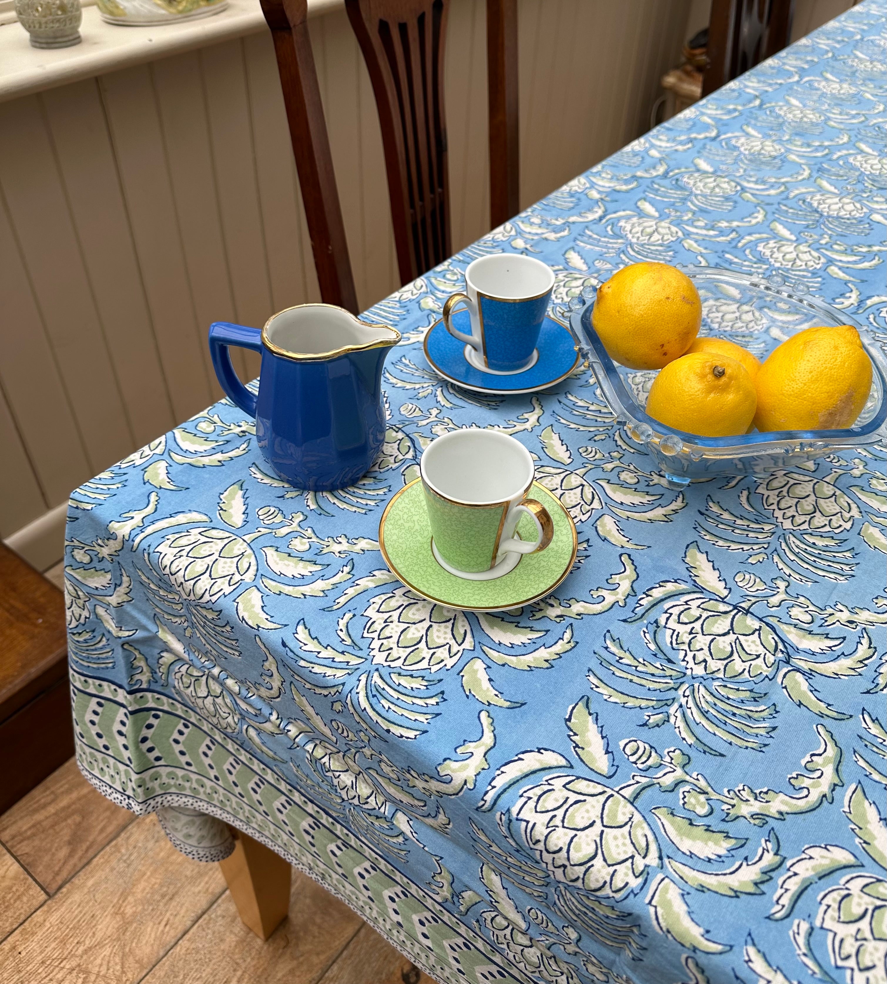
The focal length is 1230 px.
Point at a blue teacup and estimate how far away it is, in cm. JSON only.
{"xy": [502, 311], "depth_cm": 88.2}
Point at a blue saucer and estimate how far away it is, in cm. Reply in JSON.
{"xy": [486, 382], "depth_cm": 90.6}
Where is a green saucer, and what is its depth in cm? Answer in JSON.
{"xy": [461, 590], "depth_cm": 74.3}
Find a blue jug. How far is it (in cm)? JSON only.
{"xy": [312, 391], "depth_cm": 77.5}
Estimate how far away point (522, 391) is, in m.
0.901
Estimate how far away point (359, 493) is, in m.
0.825
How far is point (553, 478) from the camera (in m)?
0.843
